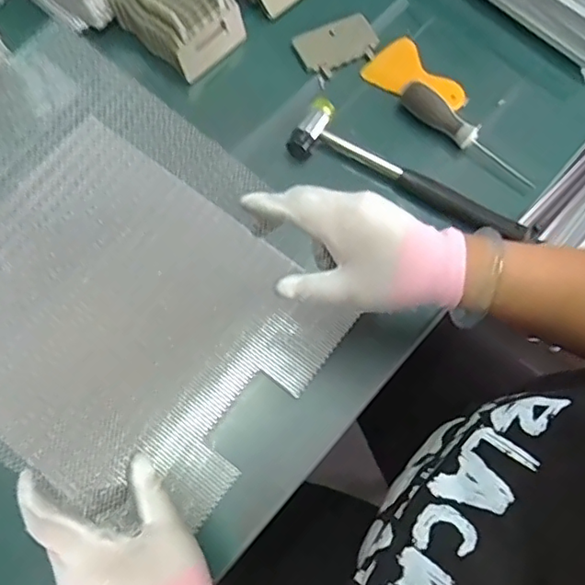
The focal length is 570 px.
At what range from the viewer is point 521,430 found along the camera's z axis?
0.312 m

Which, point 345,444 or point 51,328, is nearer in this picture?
point 51,328

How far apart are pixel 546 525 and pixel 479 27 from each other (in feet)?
1.891

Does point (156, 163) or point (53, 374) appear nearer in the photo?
point (53, 374)

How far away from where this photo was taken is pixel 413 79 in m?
0.584

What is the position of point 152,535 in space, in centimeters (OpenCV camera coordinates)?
(-8.7, 15.1, 35.5)

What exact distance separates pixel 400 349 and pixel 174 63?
0.361m

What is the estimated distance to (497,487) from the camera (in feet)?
0.992

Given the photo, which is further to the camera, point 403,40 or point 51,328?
point 403,40

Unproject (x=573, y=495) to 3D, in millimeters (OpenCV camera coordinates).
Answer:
(136, 98, 278)

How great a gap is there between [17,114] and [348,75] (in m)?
0.330

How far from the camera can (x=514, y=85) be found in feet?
2.226

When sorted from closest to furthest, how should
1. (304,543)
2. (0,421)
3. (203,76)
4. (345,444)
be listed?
1. (0,421)
2. (203,76)
3. (304,543)
4. (345,444)

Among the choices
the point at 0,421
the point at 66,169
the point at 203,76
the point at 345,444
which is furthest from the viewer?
the point at 345,444

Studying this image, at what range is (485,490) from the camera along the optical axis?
12.02 inches

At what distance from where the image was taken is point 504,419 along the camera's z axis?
32.4 cm

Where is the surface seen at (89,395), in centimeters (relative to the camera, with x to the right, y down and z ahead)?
(-14.3, 7.2, 40.4)

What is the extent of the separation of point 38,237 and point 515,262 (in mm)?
347

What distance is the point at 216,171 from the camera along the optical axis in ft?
1.465

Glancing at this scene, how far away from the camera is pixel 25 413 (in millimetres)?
382

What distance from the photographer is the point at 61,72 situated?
0.444 meters

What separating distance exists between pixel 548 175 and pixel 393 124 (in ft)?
0.786

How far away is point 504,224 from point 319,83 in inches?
9.48
